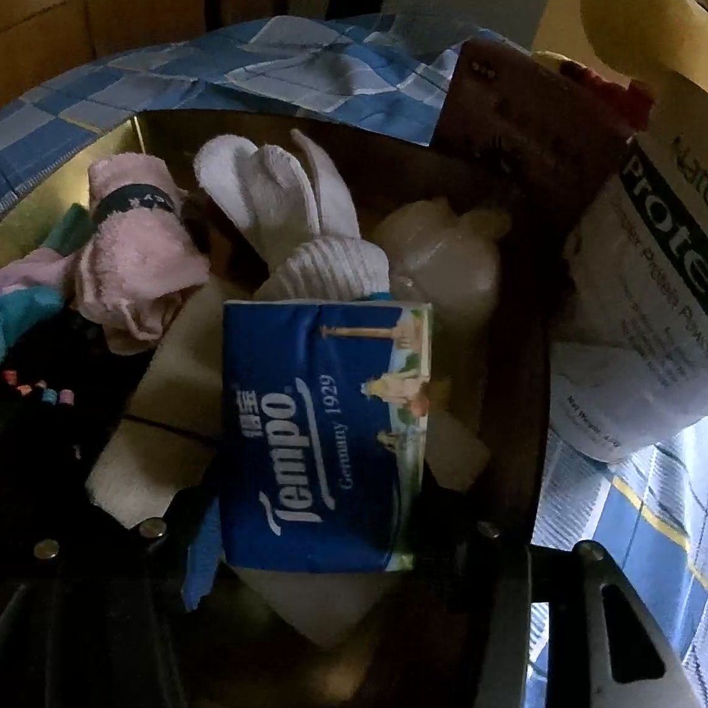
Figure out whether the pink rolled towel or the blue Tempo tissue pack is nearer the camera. The blue Tempo tissue pack
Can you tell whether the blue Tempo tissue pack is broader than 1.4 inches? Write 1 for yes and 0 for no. 1
